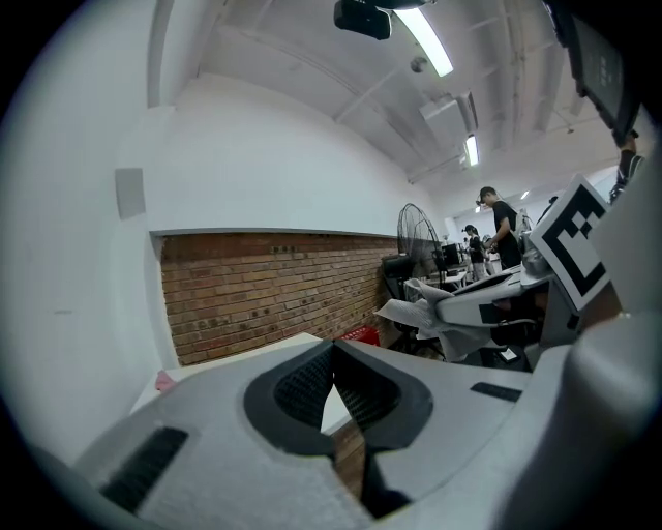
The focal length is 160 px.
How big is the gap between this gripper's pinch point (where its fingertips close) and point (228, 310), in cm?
95.9

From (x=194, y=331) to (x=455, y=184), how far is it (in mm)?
5842

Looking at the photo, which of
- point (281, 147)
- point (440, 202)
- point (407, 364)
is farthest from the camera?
point (440, 202)

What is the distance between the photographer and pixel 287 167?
3.574 feet

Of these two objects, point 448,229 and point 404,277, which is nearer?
point 404,277

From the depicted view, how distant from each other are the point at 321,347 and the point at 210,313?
96.9 centimetres

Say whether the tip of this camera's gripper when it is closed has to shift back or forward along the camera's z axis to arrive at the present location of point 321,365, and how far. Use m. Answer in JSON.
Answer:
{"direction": "back", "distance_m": 0.023}

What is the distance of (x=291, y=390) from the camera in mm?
63

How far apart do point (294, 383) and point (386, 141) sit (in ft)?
10.895

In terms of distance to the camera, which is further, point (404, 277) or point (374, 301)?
point (374, 301)

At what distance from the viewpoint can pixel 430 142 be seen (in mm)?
2345

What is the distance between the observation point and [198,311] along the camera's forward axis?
694mm

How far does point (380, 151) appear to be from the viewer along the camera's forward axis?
8.165ft

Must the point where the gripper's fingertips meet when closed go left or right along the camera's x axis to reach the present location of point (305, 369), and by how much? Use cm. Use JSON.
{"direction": "left", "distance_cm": 2.2}

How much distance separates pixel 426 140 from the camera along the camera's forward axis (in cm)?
230.1

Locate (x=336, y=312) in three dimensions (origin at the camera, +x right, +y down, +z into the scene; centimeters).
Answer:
(4.0, 42.2, 131.6)

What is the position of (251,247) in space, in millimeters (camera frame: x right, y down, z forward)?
(-537, -106, 973)

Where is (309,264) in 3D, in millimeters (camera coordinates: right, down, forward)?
(-180, 7, 1244)

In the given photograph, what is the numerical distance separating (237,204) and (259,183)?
22.6cm

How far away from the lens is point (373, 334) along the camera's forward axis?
48.32 inches

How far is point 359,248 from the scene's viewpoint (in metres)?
1.684

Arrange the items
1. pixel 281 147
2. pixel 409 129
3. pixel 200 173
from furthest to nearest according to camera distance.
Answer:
pixel 409 129
pixel 281 147
pixel 200 173

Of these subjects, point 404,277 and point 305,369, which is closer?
point 305,369

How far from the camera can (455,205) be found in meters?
3.682

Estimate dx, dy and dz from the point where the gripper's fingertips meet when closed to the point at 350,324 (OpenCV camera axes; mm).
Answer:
(160, 513, 1273)

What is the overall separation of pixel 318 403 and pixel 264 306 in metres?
0.988

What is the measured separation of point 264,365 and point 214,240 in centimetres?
104.1
